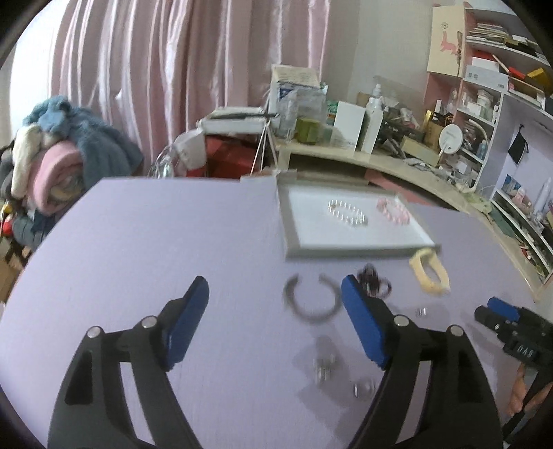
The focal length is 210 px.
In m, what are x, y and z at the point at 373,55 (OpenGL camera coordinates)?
(0.525, 0.911, -0.769)

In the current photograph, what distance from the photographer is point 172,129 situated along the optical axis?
0.869 meters

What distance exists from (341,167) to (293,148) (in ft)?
0.844

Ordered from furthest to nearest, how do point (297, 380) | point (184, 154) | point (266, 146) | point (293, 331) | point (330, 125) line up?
point (330, 125), point (266, 146), point (184, 154), point (293, 331), point (297, 380)

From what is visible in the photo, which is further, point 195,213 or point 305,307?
point 195,213

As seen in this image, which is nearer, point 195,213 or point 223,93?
point 195,213

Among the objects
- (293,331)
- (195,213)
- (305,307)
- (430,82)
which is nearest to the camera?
(293,331)

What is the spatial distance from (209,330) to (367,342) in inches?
6.75

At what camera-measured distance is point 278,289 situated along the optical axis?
246 millimetres

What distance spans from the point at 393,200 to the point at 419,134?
2.771ft

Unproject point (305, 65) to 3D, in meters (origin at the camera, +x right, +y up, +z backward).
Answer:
(0.145, 0.786, -0.813)

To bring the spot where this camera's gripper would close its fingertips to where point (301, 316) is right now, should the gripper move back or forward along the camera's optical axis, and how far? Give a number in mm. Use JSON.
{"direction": "forward", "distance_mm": 89}

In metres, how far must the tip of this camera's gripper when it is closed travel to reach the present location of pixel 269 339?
0.104

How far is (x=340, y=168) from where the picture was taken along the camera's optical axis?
2.697ft

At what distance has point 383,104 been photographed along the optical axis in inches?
32.20

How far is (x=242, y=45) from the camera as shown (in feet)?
2.234

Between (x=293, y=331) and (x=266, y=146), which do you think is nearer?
(x=293, y=331)

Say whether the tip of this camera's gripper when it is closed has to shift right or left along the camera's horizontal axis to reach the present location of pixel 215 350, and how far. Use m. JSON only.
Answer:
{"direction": "left", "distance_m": 0.059}

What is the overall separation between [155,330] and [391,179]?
88.0 centimetres

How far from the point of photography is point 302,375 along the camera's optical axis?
0.545 feet

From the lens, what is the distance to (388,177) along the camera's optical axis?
29.54 inches

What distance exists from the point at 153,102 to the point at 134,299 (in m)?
0.979

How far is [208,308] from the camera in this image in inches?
8.46

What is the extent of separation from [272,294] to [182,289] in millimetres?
107

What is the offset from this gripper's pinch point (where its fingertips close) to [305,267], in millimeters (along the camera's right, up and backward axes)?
(41, -21, -147)

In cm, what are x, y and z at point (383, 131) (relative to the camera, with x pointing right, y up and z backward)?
(54.3, 47.7, -89.7)

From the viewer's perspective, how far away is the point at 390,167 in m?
0.723
